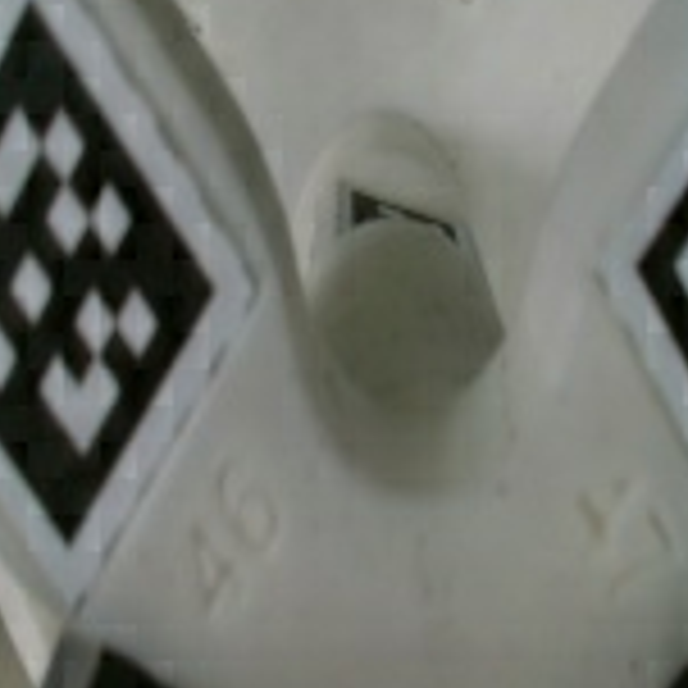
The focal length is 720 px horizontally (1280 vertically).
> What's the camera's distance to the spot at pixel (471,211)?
169 millimeters
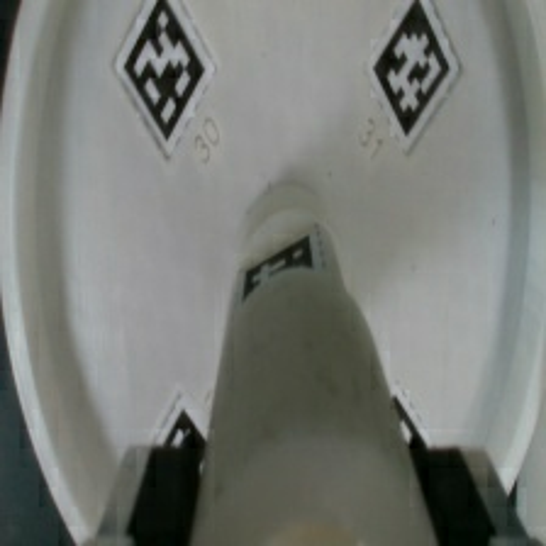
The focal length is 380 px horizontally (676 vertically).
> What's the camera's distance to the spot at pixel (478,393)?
161 millimeters
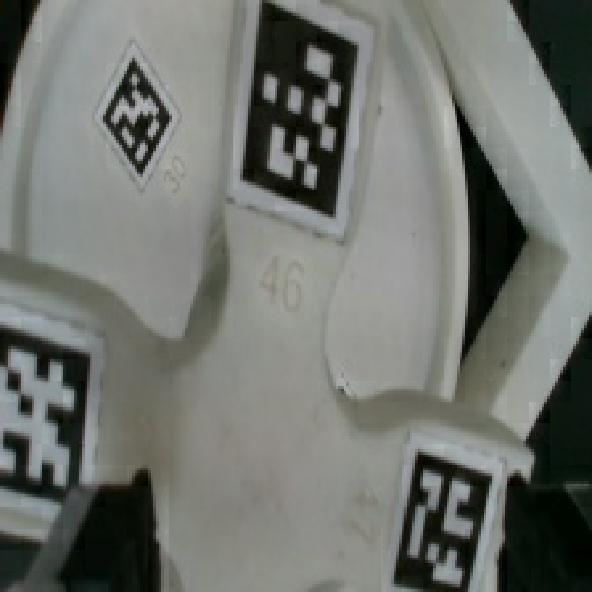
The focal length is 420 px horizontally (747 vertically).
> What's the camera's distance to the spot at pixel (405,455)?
91 millimeters
